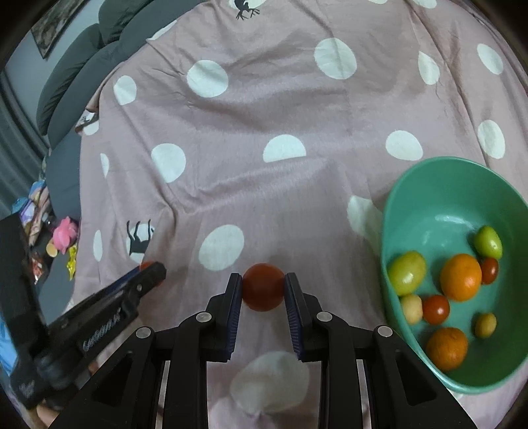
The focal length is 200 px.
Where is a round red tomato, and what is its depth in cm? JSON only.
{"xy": [263, 286], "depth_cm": 12.1}
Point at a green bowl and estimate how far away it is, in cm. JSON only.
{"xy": [425, 184], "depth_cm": 14.5}
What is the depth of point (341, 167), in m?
0.23
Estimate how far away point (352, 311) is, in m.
0.14
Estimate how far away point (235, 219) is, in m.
0.29
